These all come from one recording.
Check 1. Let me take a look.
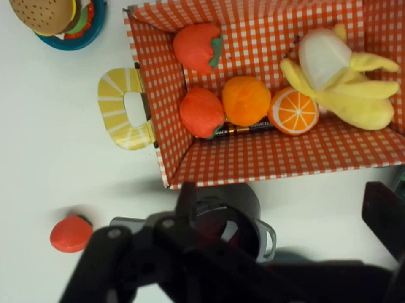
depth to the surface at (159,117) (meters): 0.32
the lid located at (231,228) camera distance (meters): 0.36
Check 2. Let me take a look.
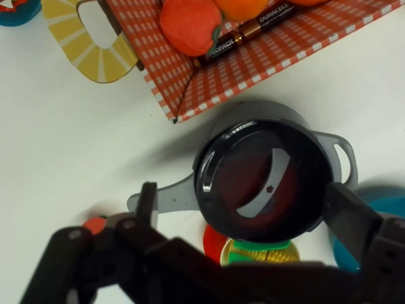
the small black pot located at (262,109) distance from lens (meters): 0.27
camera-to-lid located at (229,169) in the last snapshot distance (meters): 0.26
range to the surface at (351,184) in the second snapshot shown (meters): 0.25
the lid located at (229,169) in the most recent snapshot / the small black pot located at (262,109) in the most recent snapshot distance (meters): 0.06
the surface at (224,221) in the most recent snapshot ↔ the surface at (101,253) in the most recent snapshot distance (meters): 0.18
